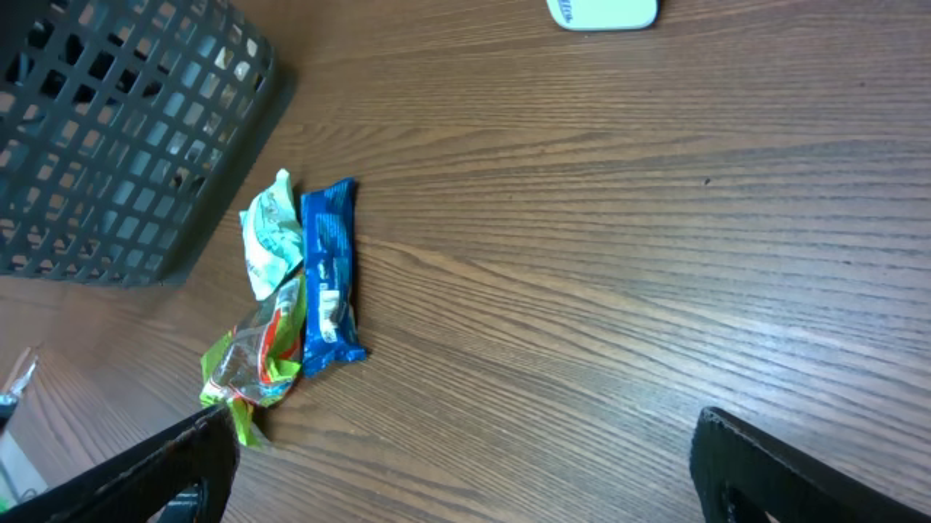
Please report the distance between the fingertips and the blue packet seen at (330, 340). Reply in plain English.
The blue packet seen at (330, 340) sits 12.9 inches from the gripper's fingertips.
How far forward, along the gripper's axis, is the green packet seen at (250, 363) from the tips of the jaws? Reply in plain English.
The forward offset of the green packet seen at (250, 363) from the gripper's fingertips along the tool axis is 10.5 inches.
Which side of the fingers is the green packet seen at (250, 363) on, and how far over? Reply in plain English.
To be in line with the green packet seen at (250, 363), the fingertips should slide 7.4 inches to the left.
